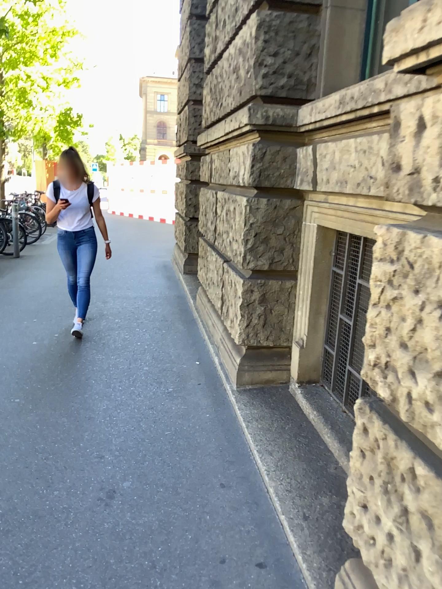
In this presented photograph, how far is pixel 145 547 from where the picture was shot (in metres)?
1.90

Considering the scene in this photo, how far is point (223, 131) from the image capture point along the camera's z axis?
344 centimetres

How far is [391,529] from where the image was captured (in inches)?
49.1

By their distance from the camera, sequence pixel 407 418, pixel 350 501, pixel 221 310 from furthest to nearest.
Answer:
1. pixel 221 310
2. pixel 350 501
3. pixel 407 418

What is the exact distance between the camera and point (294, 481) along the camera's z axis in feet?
7.38

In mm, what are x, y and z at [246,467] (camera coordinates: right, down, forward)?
(121, 869, 2438)

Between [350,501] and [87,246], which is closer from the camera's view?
[350,501]

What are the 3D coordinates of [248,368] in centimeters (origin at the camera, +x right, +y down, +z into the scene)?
(18, 50, 323)

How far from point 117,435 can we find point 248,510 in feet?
3.06

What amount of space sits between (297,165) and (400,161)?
69.5 inches

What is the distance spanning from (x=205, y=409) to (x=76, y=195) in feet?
7.67

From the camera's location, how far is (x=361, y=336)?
99.3 inches

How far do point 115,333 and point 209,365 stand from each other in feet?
3.75

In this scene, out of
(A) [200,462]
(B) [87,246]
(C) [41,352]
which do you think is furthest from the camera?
(B) [87,246]

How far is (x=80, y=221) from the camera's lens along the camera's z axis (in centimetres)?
436

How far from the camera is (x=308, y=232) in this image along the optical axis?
292cm

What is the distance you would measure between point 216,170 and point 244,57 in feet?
2.90

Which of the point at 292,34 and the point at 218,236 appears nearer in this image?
the point at 292,34

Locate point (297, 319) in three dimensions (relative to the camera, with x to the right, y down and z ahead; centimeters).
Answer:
(47, 17, 305)

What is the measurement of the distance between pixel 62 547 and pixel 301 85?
8.54 feet

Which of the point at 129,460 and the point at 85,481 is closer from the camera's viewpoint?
the point at 85,481

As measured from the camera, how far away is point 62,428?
2.78 metres

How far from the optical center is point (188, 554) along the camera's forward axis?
187 centimetres
